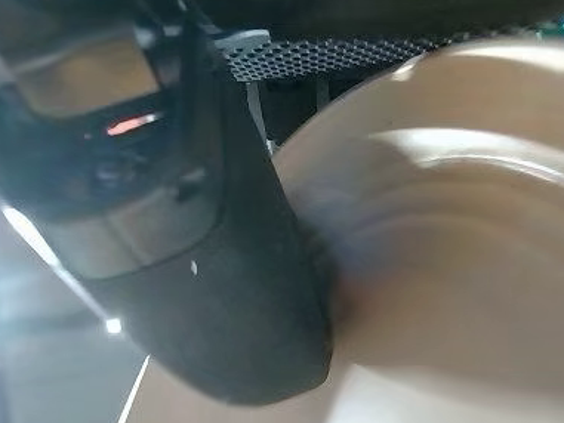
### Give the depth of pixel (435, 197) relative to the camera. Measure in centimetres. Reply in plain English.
The range from the camera to pixel (435, 197) is 10.5 cm.

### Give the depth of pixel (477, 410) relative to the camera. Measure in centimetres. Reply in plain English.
The range from the camera to pixel (477, 410) is 10.1 cm.

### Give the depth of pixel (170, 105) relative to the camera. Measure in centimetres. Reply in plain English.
The range from the camera to pixel (170, 105) is 7.8 cm.

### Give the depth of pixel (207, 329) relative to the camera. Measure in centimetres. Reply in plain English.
The range from the camera to pixel (207, 329) is 10.3 cm.

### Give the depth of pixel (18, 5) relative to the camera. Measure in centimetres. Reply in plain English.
The range from the camera to pixel (18, 5) is 6.9 cm.

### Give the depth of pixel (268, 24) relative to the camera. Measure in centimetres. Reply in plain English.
The range from the camera to pixel (268, 24) is 9.3 cm.

